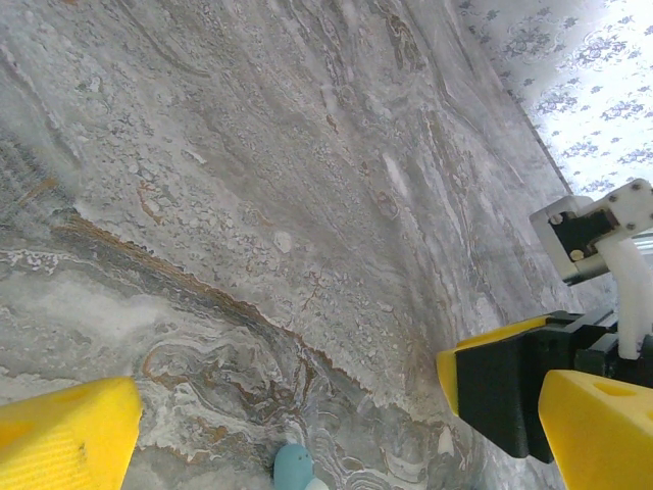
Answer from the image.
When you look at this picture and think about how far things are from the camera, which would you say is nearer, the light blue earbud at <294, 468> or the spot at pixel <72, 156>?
The spot at pixel <72, 156>.
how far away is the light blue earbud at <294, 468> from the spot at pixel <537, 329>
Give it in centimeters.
12.9 cm.
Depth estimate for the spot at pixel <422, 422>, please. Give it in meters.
0.246 m.
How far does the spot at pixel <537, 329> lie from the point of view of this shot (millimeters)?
193 mm.
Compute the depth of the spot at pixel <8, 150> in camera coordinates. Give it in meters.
0.116 m.
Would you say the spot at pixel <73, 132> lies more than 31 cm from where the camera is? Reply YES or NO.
NO.
